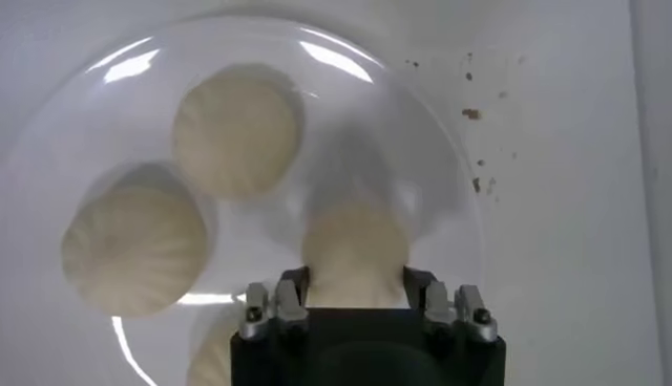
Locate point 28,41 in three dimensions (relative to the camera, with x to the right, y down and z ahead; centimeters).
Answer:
(-21.2, -10.4, 23.3)

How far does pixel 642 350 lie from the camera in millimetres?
285

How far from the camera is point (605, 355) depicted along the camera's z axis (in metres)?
0.28

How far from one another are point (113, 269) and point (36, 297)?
57mm

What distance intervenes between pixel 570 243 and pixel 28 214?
39.5cm

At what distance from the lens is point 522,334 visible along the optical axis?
273 millimetres

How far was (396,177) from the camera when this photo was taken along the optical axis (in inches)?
10.09

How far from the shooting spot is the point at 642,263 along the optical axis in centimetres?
28.6

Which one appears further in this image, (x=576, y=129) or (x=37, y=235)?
(x=576, y=129)

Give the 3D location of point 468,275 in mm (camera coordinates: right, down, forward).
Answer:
(95, 60, 253)

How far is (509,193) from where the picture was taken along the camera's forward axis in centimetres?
27.4

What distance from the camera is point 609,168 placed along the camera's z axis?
285mm

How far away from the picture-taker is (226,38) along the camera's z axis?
0.23 metres

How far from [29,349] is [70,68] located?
0.19 meters

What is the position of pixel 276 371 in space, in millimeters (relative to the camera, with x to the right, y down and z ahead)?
(-23, 65, 126)

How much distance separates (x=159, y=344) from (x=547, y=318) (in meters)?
0.30

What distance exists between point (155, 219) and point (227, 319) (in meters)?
0.09

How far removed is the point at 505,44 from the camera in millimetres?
276

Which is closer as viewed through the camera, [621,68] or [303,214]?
[303,214]

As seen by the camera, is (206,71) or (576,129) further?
(576,129)
